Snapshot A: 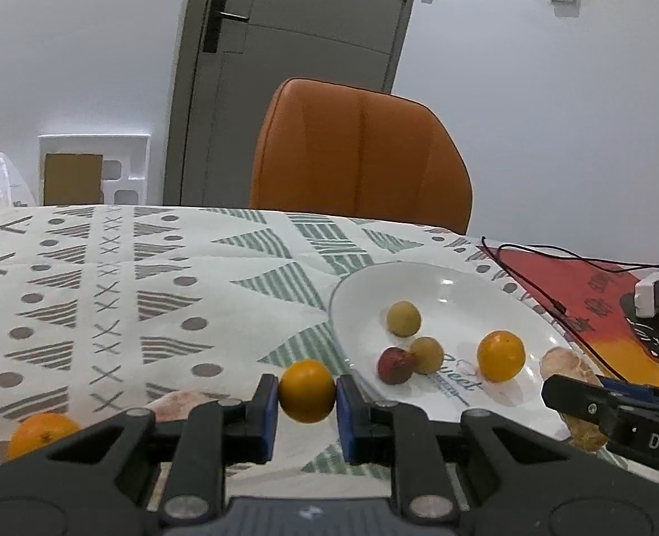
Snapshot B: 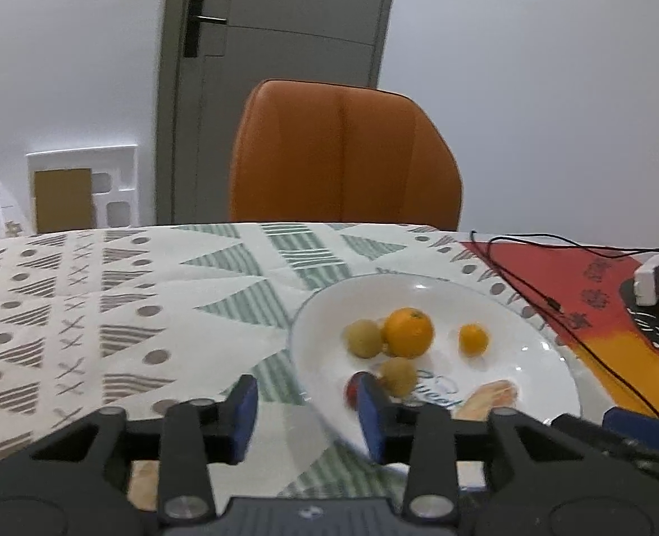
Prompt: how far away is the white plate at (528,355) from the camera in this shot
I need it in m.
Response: 0.295 m

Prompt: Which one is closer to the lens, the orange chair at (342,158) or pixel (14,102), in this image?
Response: the orange chair at (342,158)

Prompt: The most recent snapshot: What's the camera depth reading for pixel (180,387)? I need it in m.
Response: 0.244 m

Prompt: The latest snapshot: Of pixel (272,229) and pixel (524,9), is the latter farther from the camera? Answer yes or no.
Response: yes

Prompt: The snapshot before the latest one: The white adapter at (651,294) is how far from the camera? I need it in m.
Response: 0.489 m

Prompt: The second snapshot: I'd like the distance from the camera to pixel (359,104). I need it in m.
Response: 0.763 m

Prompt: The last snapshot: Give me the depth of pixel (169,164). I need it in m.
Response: 1.507 m

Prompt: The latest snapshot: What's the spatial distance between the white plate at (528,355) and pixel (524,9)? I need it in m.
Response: 1.035 m

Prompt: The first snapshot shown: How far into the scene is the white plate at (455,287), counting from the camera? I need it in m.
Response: 0.358 m

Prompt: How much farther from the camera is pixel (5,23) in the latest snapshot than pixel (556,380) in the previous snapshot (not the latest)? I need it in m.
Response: 0.791 m

